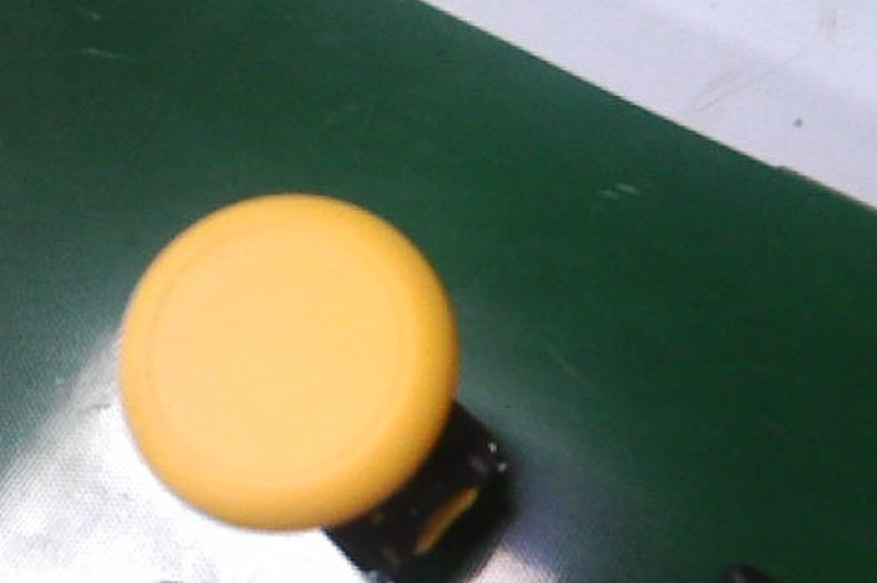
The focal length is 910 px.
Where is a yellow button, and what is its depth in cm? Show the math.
Position in the image: (290, 344)
Opposite edges: (120, 362), (456, 362)
Size in pixels = 456 − 120 = 336 px
Actual size ≈ 3.8 cm
Depth = focal length × actual size / size in pixels = 910 × 3.8 / 336 = 10.3 cm
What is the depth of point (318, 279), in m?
0.101
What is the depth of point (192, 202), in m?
0.189
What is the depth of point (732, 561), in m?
0.163
